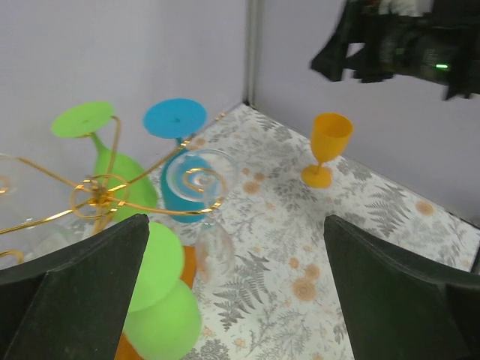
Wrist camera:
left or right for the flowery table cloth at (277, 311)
Right
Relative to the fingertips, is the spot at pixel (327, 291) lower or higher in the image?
Lower
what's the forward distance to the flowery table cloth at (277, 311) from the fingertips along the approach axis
About 78mm
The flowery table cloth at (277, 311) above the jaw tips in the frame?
No
